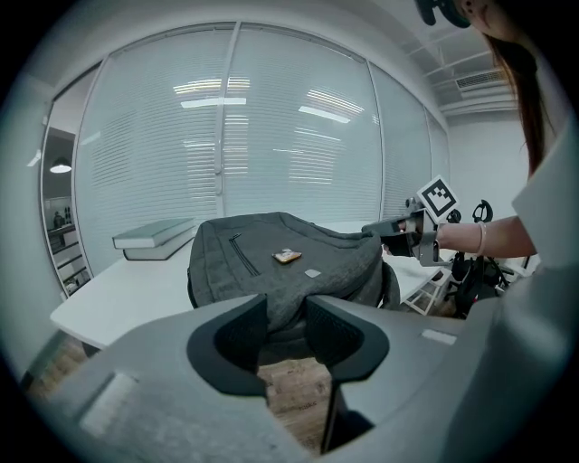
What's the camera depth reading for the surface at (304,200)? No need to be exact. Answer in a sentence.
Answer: Along the camera's viewing axis, the surface at (304,200) is 750 mm out.
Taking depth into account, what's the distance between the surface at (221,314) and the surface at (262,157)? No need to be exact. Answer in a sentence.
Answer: From the surface at (221,314) to the surface at (262,157) it is 706 mm.
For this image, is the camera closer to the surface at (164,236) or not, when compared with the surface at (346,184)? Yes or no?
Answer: Yes.
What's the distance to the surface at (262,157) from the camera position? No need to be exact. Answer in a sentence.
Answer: The depth of the surface at (262,157) is 634 mm.
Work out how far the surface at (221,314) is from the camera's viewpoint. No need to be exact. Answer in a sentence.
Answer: Along the camera's viewing axis, the surface at (221,314) is 67 mm out.
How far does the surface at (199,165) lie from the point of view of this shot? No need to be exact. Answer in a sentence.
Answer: From where the picture was taken, the surface at (199,165) is about 546 mm away.
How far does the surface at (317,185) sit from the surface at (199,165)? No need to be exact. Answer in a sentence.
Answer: The segment joining the surface at (199,165) and the surface at (317,185) has a length of 624 mm.
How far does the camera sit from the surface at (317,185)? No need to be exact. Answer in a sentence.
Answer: In this image, the depth of the surface at (317,185) is roughly 755 mm.
